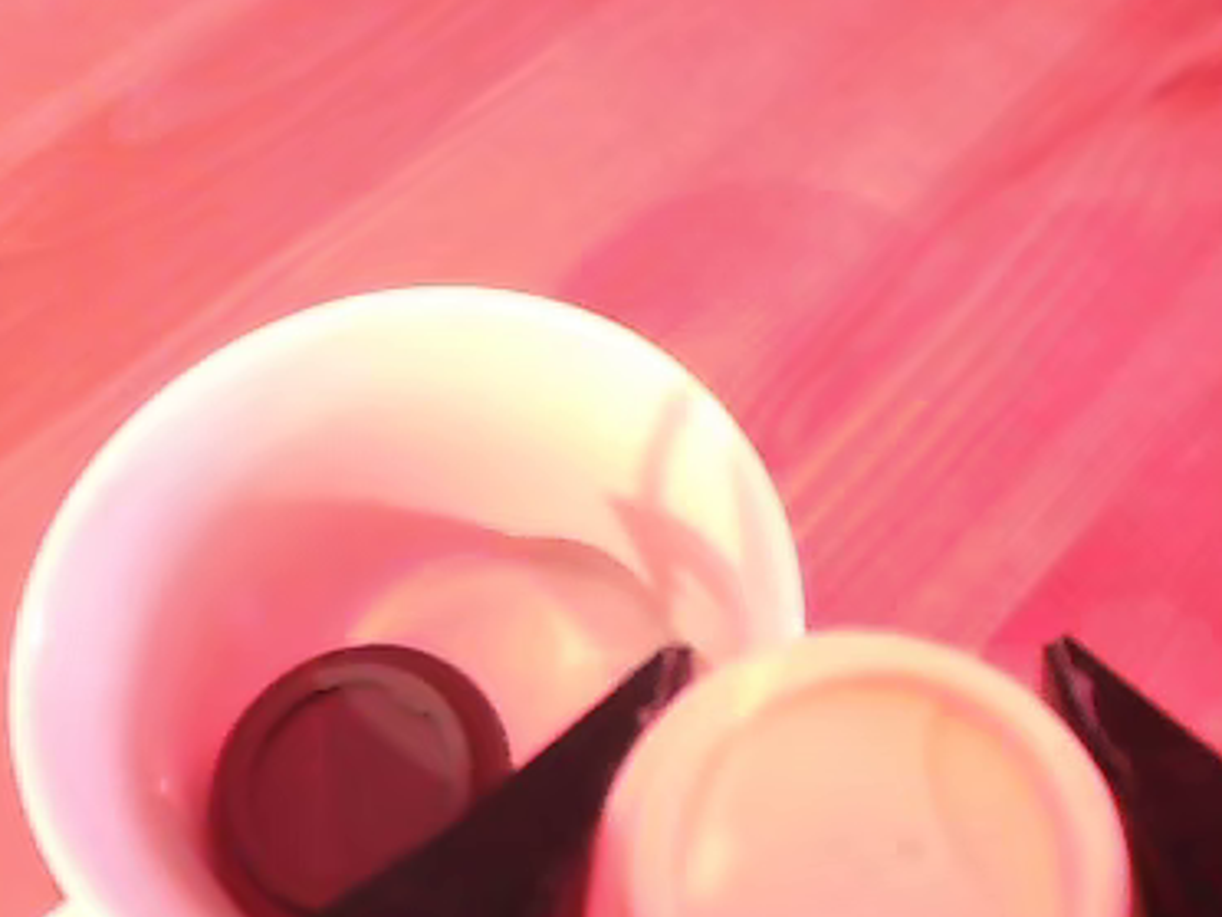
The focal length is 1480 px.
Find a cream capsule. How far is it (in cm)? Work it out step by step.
Position in the image: (865, 892)
Edges: (592, 884), (1134, 884)
Size in the image = 1134 - 592 = 542 px
Physical size ≈ 3.1 cm
Depth = focal length * physical size / size in the image = 1480 * 3.1 / 542 = 8.5 cm
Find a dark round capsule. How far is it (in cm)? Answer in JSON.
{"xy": [353, 774], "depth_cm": 18.1}
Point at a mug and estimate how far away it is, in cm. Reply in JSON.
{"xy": [139, 547], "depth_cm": 16.6}
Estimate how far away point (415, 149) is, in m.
0.276
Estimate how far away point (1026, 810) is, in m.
0.087
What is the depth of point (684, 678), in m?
0.124
